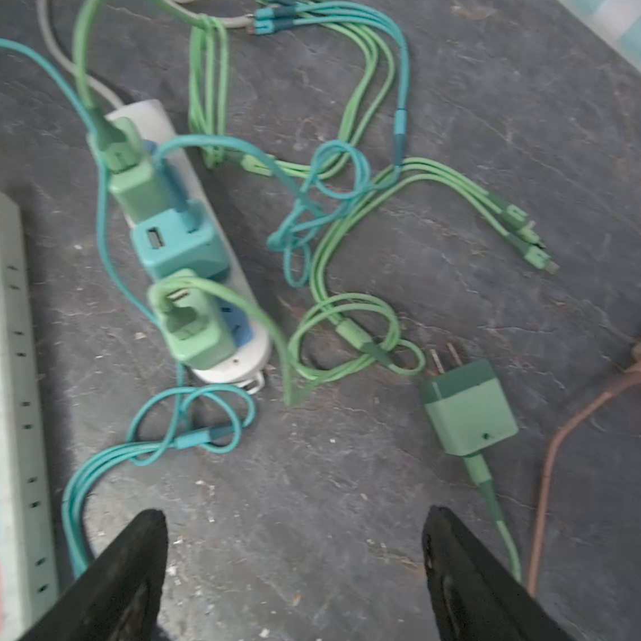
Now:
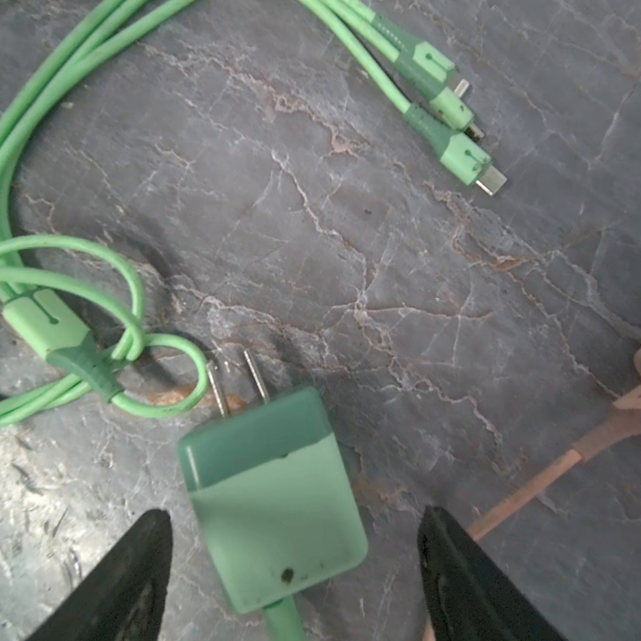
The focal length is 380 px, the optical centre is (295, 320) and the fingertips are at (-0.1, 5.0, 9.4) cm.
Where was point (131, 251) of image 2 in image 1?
[381, 300]
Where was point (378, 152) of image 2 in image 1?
[493, 253]
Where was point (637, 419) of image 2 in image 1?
[635, 376]
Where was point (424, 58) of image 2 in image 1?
[512, 211]
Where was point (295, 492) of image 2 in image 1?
[484, 400]
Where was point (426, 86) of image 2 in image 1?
[515, 224]
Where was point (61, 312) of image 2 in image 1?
[358, 328]
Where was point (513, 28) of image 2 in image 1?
[552, 195]
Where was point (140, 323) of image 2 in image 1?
[394, 331]
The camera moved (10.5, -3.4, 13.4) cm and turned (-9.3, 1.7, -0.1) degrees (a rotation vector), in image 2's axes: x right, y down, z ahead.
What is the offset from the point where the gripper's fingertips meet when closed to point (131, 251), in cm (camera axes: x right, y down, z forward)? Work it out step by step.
Same point in image 1: (381, 300)
Lens distortion: small
With the camera's turn undone = (381, 300) rotated by (9.3, -1.7, 0.1) degrees = (371, 238)
Shift in x = 371 - 131 = 240 px
Pixels from centre = 371 - 295 = 76 px
Depth = (focal length * move right - pixels from centre * move ahead) / shift = (380 * 10.5 - 76 * 13.4) / 240 = (3990 - 1018.4) / 240 = 2971.6 / 240 = 12.4 cm
Right of the camera: about -5.4 cm
Down from the camera: about -2.1 cm
Offset = (right, down, depth) - fingertips = (-5.4, -2.1, 12.4) - (-0.1, 5.0, 9.4) = (-5.3, -7.1, 3.0) cm
Between the fingers? no
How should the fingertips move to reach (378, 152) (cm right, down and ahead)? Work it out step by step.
Same point in image 1: (493, 253)
Lens distortion: small
With the camera's turn undone = (493, 253) rotated by (9.3, -1.7, 0.1) degrees = (487, 189)
Shift in x = 487 - 378 = 109 px
Pixels from centre = 487 - 295 = 192 px
Depth = (focal length * move right - pixels from centre * move ahead) / shift = (380 * 10.5 - 192 * 13.4) / 109 = (3990 - 2572.8) / 109 = 1417.2 / 109 = 13.0 cm
Right of the camera: about 2.8 cm
Down from the camera: about -5.4 cm
Offset = (right, down, depth) - fingertips = (2.8, -5.4, 13.0) - (-0.1, 5.0, 9.4) = (2.9, -10.4, 3.6) cm
Between the fingers? no
